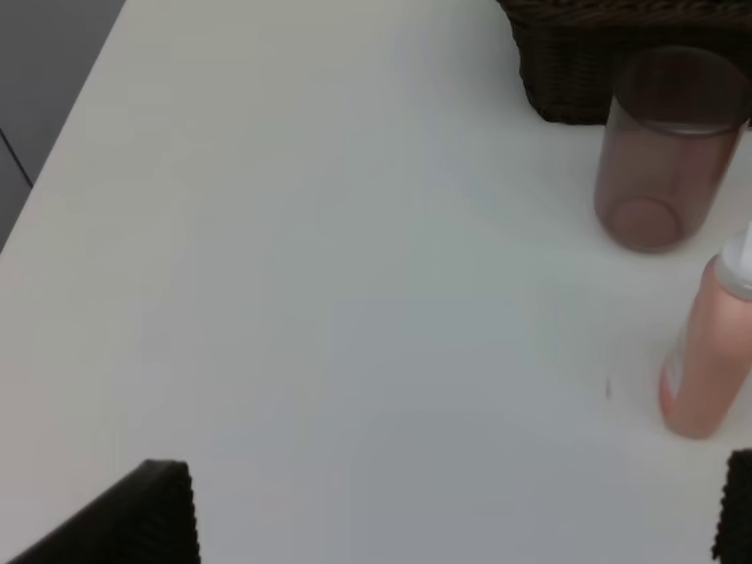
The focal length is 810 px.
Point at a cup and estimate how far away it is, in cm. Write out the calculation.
Pixel: (683, 100)
Edge pixels: (650, 251), (693, 49)
Size in pixels = √((693 - 650)² + (251 - 49)²) = 207 px
Physical size ≈ 11.1 cm
Depth = focal length × physical size / size in pixels = 810 × 11.1 / 207 = 43.4 cm
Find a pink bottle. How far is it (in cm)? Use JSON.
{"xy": [736, 310], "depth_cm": 32.9}
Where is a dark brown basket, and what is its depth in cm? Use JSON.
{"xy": [581, 14], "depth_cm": 45.1}
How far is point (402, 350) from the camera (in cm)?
43.4
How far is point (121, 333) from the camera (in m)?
0.444
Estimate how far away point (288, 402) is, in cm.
41.8
